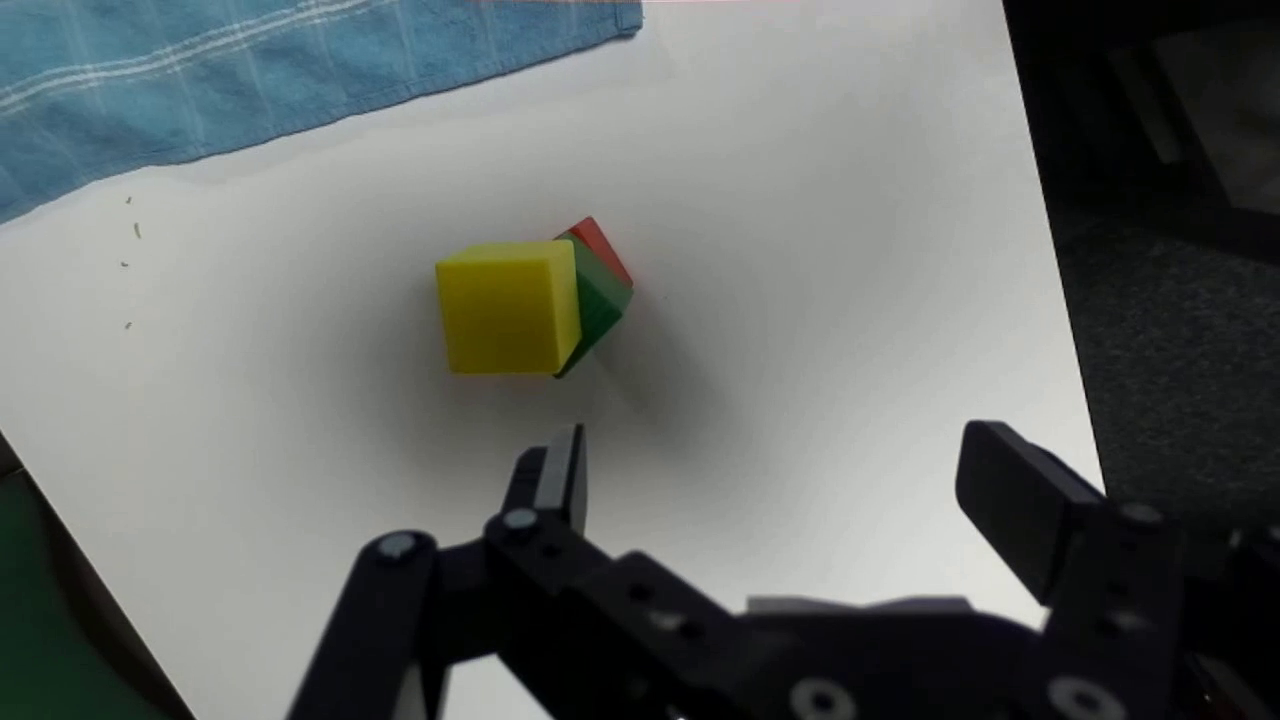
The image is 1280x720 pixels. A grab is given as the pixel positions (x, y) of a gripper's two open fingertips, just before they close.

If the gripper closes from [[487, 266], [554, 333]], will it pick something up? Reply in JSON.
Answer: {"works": false, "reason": "too_narrow"}

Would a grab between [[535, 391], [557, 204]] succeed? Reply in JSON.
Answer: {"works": true}

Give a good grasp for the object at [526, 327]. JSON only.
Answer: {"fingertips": [[451, 230], [588, 367]]}

